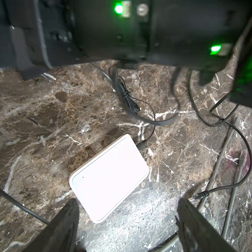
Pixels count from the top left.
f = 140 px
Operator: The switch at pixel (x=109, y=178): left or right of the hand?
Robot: left
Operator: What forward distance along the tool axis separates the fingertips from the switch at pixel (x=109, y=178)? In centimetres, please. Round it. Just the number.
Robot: 9
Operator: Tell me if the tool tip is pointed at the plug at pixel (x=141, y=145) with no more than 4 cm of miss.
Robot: No
